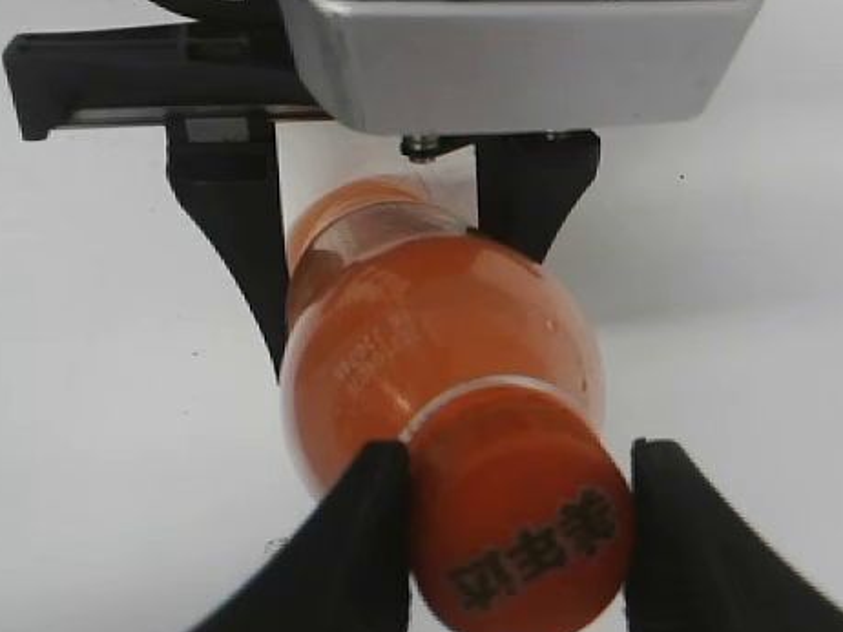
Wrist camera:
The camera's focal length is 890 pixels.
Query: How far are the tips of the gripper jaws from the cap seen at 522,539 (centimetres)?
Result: about 1.2 cm
